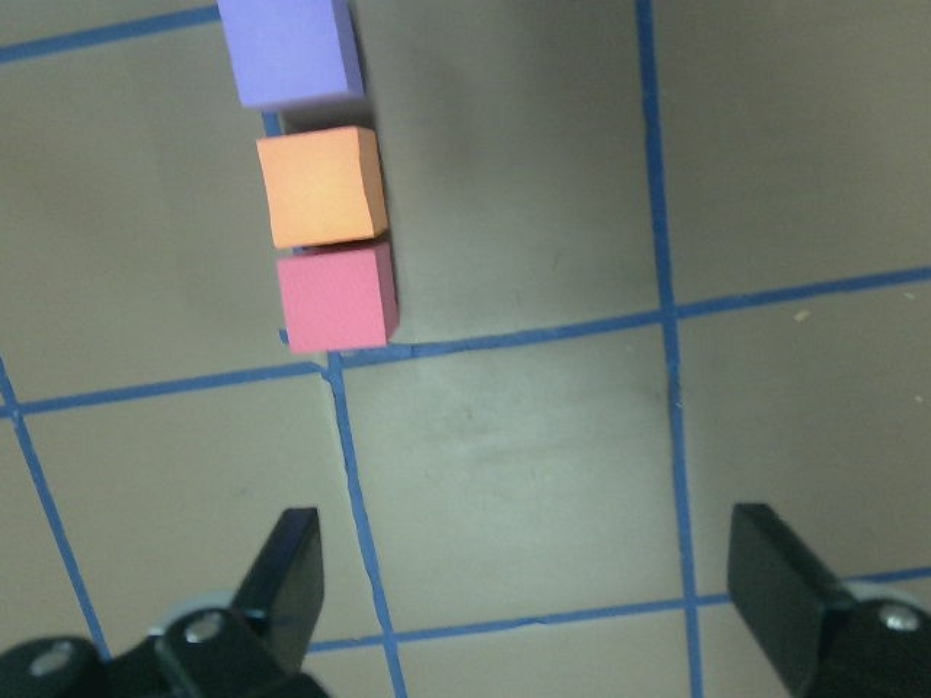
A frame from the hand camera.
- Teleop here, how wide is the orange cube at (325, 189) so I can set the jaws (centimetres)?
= 7.0
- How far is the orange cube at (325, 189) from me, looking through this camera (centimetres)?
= 38.4
